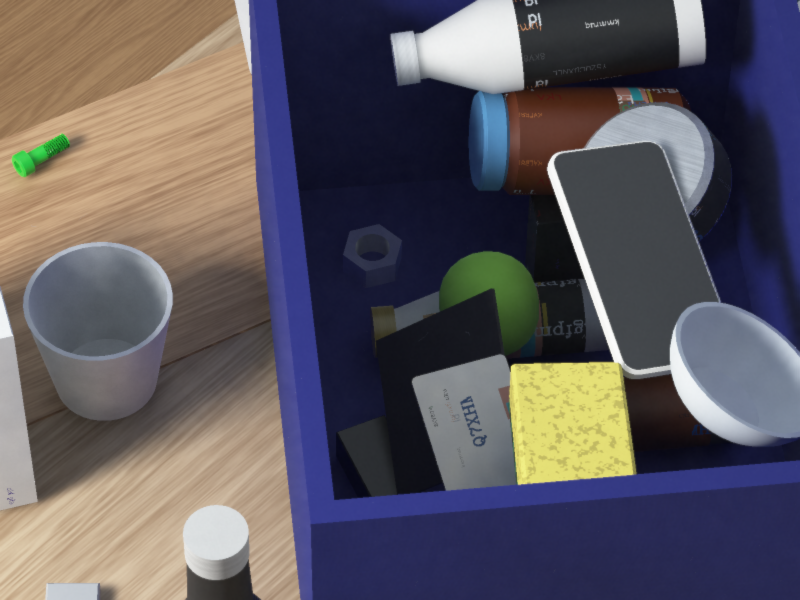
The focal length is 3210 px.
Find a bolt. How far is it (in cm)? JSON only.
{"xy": [38, 155], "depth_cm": 198.1}
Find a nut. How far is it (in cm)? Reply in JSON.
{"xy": [372, 243], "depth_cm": 194.2}
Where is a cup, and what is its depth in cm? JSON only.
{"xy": [100, 321], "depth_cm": 189.5}
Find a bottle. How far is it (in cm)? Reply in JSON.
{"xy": [551, 43], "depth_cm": 181.2}
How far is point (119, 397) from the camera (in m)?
1.851
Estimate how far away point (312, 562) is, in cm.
159.6
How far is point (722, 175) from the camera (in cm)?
177.9
